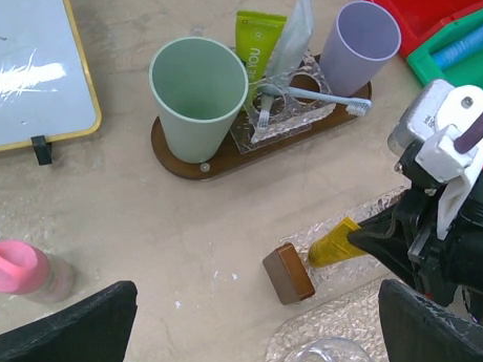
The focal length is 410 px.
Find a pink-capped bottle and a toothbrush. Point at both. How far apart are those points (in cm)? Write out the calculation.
Pink-capped bottle: at (14, 267), depth ≈ 31.0 cm
Toothbrush: at (356, 106), depth ≈ 40.2 cm
Difference across the image ≈ 31.6 cm
Depth difference = 40.2 − 31.0 = 9.2 cm
Straight-line distance = √(difference across the image² + depth difference²) = √(31.6² + 9.2²) = 32.9 cm
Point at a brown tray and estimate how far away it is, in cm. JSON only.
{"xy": [228, 158], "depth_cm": 48.9}
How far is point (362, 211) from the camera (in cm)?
53.8
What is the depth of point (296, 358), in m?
0.473
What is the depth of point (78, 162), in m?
0.470
